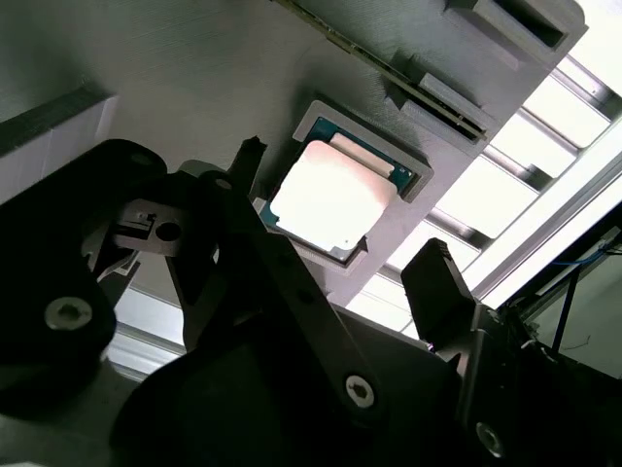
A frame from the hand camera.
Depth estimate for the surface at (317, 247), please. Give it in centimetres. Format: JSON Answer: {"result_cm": 18.0}
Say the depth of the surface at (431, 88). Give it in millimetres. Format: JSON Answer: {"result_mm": 127}
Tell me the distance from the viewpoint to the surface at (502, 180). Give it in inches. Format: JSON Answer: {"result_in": 7.0}
